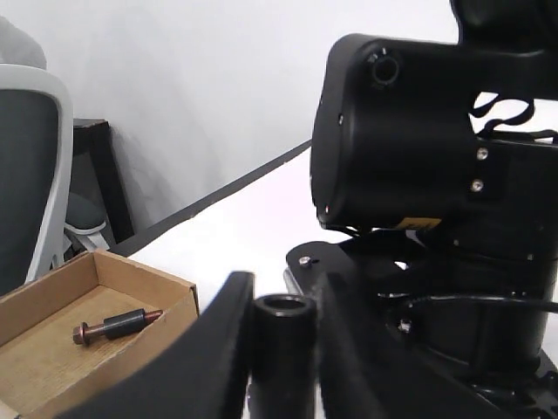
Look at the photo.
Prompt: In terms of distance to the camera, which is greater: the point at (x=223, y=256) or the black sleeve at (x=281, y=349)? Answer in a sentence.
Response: Of the pair the point at (x=223, y=256) and the black sleeve at (x=281, y=349), the one farther out is the point at (x=223, y=256).

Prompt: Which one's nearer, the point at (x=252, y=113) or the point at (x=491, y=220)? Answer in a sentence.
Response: In the depth comparison of the point at (x=252, y=113) and the point at (x=491, y=220), the closer one is the point at (x=491, y=220).

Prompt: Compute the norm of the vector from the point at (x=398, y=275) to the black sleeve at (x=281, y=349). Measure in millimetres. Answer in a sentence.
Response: The straight-line distance between the point at (x=398, y=275) and the black sleeve at (x=281, y=349) is 96 mm.

